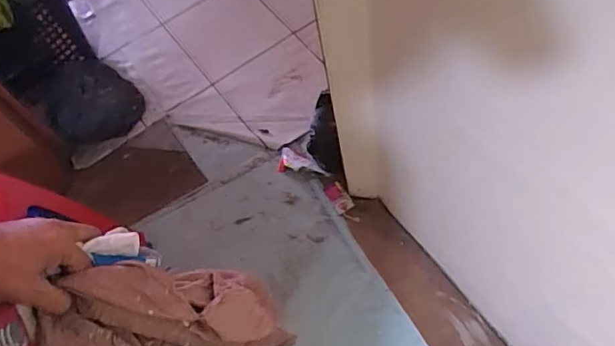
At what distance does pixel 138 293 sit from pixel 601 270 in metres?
0.563

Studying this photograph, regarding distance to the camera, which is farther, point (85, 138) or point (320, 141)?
point (85, 138)

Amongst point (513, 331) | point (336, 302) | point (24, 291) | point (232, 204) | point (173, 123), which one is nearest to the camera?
point (24, 291)

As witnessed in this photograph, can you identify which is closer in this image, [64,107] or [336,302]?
[336,302]

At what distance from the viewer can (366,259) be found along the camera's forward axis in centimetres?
119.1

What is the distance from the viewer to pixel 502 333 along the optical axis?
1.054 meters

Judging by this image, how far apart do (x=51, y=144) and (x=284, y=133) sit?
1.971 ft

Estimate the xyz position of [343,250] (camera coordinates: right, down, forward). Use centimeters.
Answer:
(8.6, 18.5, 120.6)

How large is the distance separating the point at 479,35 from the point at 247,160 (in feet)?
2.531

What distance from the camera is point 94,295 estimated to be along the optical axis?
47.8cm

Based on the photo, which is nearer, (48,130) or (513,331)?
(513,331)

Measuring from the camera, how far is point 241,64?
1567mm

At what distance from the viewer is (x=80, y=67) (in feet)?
4.686

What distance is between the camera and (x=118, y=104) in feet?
4.729

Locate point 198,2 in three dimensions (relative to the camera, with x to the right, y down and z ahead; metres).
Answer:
(-0.342, -0.535, 1.660)

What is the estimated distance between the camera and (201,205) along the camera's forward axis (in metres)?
1.332

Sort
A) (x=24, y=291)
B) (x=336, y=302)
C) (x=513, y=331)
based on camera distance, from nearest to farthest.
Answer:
(x=24, y=291)
(x=513, y=331)
(x=336, y=302)

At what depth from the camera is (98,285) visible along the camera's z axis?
0.480 meters

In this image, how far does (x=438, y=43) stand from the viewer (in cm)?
78.2

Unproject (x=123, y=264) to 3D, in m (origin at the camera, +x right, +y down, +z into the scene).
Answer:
(-0.176, 0.088, 0.499)

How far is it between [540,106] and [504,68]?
0.077 metres

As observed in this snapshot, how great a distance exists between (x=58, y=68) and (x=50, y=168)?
0.843 feet

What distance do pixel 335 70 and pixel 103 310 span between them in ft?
1.957
